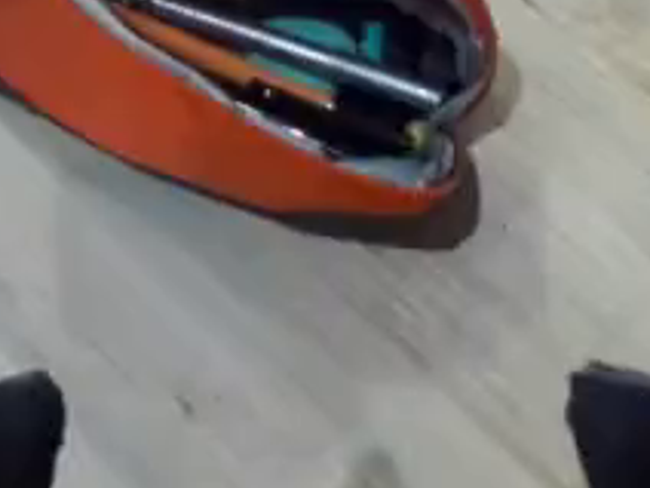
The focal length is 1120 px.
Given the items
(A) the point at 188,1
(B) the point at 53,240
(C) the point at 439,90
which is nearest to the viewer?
(C) the point at 439,90

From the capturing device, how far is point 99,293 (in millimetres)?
461

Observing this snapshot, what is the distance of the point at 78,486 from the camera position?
17.72 inches

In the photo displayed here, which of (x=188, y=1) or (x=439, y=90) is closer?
(x=439, y=90)

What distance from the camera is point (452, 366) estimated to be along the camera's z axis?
430mm

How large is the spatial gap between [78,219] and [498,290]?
0.576ft

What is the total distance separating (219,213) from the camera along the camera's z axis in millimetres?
458

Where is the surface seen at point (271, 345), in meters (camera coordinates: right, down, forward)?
(-0.022, 0.041, 0.445)

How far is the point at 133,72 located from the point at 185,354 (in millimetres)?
122

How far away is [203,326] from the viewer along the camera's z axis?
451mm

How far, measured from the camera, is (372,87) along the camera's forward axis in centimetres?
41.6

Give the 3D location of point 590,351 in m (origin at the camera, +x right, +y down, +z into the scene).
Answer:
(0.100, 0.041, 0.422)

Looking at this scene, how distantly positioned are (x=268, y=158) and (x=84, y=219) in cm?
12.2

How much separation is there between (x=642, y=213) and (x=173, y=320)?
18.8 centimetres

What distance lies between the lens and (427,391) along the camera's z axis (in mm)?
431

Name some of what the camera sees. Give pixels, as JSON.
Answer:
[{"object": "orange pen", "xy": [237, 65]}]

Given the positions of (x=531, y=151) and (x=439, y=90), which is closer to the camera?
(x=439, y=90)

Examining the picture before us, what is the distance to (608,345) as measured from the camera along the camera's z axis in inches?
16.58
